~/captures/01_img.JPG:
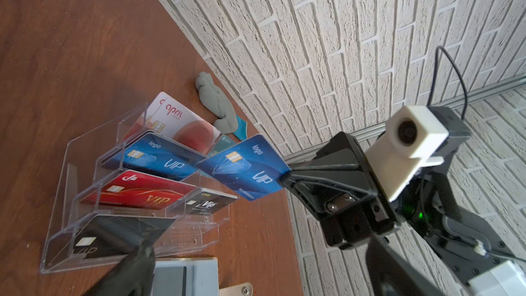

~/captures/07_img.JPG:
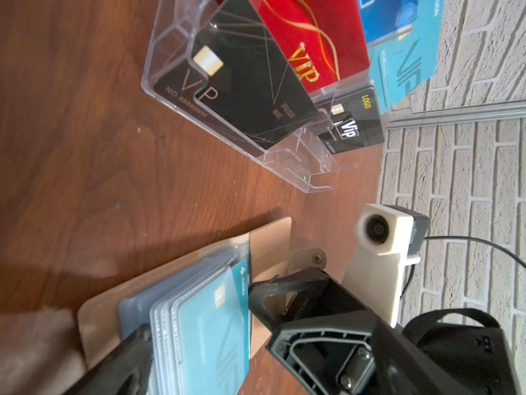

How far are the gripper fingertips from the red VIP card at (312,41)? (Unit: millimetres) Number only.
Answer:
140
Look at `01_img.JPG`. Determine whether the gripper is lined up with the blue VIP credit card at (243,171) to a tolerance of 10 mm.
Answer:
No
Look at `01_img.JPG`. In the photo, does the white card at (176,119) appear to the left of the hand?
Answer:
Yes
